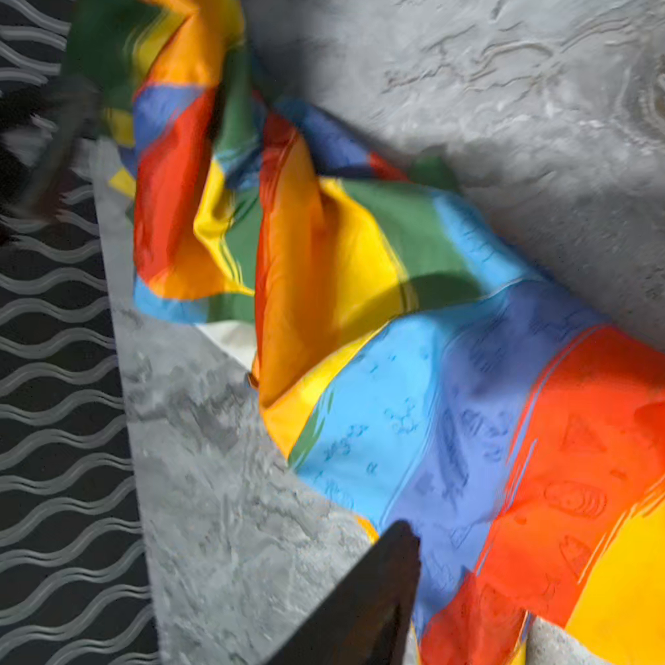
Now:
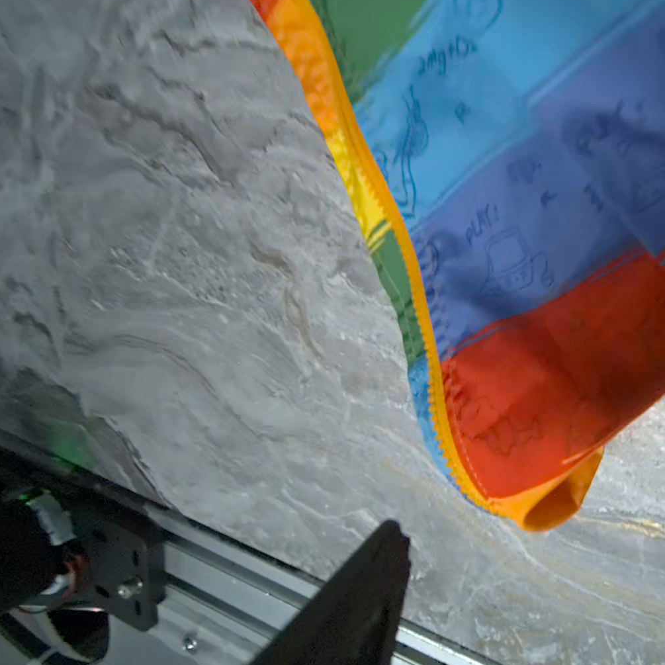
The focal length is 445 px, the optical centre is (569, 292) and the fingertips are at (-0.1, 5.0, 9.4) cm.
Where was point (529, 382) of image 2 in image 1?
[447, 655]
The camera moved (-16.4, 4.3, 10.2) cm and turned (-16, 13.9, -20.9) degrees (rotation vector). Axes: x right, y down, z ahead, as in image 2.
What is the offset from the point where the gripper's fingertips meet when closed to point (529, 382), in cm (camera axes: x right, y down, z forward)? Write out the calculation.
Match in image 1: (447, 655)
Lens distortion: small
Without the rotation = (447, 655) rotated by (16, -13.9, 20.9) degrees = (251, 436)
Parallax in x = 251 - 529 = -278 px
Pixels from centre = 251 - 569 = -318 px
Depth = (focal length * move right - pixels from centre * move ahead) / parallax = (445 * (-16.4) - (-318) * 10.2) / (-278) = (-7298 - (-3243.6)) / (-278) = -4054.4 / (-278) = 14.6 cm
Right of the camera: about -1.3 cm
Down from the camera: about 2.8 cm
From the fingertips = (right, down, depth) - fingertips = (-1.3, 2.8, 14.6) - (-0.1, 5.0, 9.4) = (-1.2, -2.2, 5.2) cm
Would closing now pinch that exact spot? no
